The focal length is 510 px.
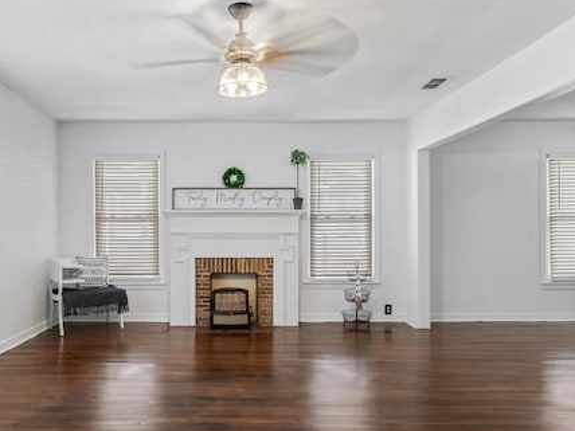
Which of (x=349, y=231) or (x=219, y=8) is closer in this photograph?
(x=219, y=8)

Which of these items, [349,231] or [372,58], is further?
[349,231]

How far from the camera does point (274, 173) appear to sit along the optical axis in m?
6.89

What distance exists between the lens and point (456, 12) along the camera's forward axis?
3617mm

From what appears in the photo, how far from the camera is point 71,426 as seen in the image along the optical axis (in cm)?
295

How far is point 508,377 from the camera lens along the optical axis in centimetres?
433

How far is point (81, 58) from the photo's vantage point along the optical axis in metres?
4.18

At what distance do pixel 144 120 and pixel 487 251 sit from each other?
15.9 ft

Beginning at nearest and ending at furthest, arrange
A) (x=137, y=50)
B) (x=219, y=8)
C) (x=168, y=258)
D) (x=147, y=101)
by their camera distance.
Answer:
(x=219, y=8) → (x=137, y=50) → (x=147, y=101) → (x=168, y=258)

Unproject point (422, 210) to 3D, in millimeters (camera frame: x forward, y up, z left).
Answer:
(6667, 59, -1690)

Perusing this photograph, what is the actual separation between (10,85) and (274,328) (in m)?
4.08

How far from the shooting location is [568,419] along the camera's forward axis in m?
3.39

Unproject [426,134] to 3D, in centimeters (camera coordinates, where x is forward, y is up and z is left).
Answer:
(637, 96, -165)

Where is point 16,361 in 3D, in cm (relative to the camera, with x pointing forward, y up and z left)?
(443, -135, 250)

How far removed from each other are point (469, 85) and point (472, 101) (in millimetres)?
196

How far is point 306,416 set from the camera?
324cm

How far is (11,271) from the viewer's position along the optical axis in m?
5.02

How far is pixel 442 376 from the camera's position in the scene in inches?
170

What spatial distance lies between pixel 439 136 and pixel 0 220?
478 centimetres

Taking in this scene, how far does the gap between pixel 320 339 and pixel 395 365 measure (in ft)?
4.22

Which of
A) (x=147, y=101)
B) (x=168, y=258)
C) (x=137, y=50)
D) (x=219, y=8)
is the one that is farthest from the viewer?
(x=168, y=258)

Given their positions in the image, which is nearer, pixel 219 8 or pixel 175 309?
pixel 219 8

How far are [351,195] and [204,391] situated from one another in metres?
3.98
